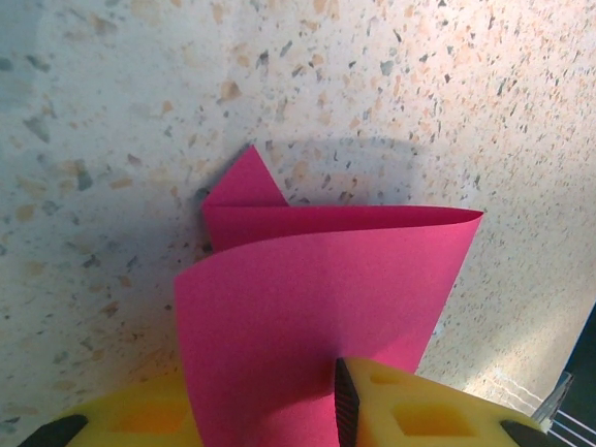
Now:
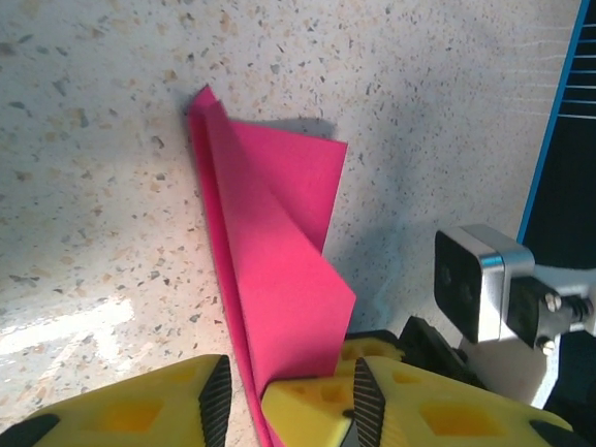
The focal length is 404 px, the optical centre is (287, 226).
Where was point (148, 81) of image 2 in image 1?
[193, 102]
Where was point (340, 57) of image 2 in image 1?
[474, 43]
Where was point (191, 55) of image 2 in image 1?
[265, 54]
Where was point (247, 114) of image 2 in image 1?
[341, 139]
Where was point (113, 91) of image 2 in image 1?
[133, 125]
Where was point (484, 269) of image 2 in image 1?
out of view
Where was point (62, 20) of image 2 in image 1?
[36, 4]
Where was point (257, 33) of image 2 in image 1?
[368, 13]
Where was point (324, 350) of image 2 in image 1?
hidden
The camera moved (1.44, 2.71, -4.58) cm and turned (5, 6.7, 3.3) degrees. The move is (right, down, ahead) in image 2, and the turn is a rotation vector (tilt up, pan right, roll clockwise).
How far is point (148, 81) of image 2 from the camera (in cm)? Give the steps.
Match in image 1: (193, 102)
Lens distortion: small
With the camera's turn undone = (193, 102) rotated by (-5, -6.7, -3.3) degrees = (138, 143)
Disparity in y = 143 − 81 = 62 px
Pixels from centre = 143 − 226 = -83 px
Depth = (focal length × move down − pixels from centre × move ahead) / disparity = (404 × 2.71 − (-83) × (-4.58)) / 62 = (1094.84 − 380.14) / 62 = 714.7 / 62 = 11.5 cm
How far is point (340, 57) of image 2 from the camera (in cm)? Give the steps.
Match in image 1: (474, 43)
Lens distortion: small
With the camera's turn undone = (474, 43) rotated by (-5, -6.7, -3.3) degrees = (405, 83)
Disparity in x = 405 − 340 = 65 px
Pixels from centre = 405 − 287 = 118 px
Depth = (focal length × move right − pixels from centre × move ahead) / disparity = (404 × 1.44 − 118 × (-4.58)) / 65 = (581.76 − (-540.44)) / 65 = 1122.2 / 65 = 17.3 cm
